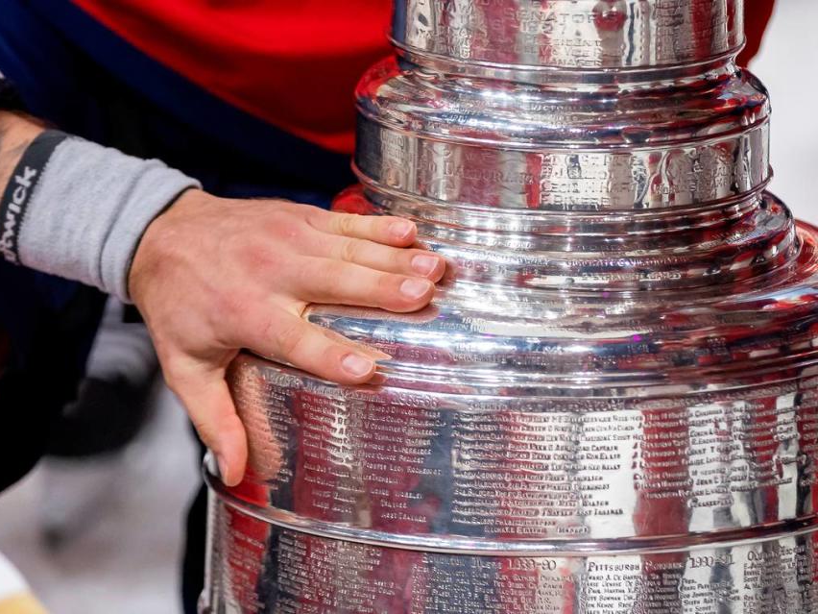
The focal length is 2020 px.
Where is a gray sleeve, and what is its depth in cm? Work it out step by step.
Location: (94, 212)
Edge pixels: (23, 264), (161, 162)
Apparent span = sqrt((161 - 23)^2 + (264 - 162)^2) = 172 px
Physical span: about 10.2 cm
Depth = focal length * physical span / apparent span = 2020 * 10.2 / 172 = 119.8 cm
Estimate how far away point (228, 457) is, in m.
1.115
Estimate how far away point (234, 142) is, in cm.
136.1
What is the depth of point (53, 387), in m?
1.466
